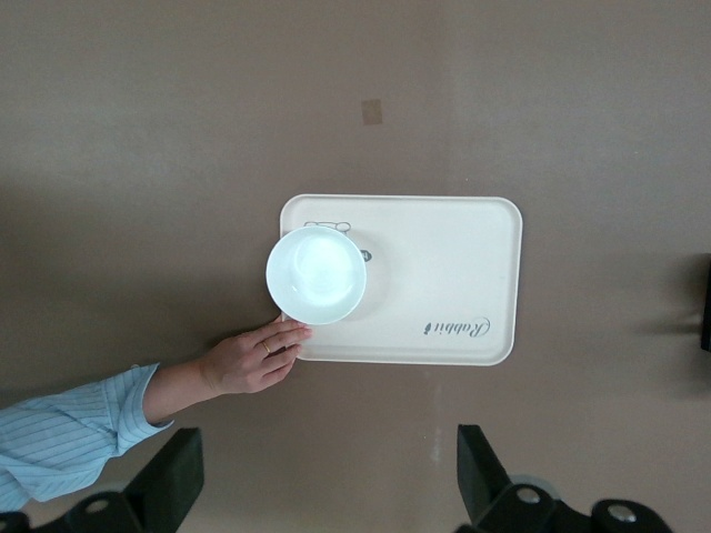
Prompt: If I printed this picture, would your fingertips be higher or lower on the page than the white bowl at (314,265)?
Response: The fingertips are lower in the picture.

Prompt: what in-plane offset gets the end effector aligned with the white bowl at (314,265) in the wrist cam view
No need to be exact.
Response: I'd say 5 cm left and 4 cm up.

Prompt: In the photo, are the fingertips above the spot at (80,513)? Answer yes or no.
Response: Yes.

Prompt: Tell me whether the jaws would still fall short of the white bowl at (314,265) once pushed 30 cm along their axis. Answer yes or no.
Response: Yes.

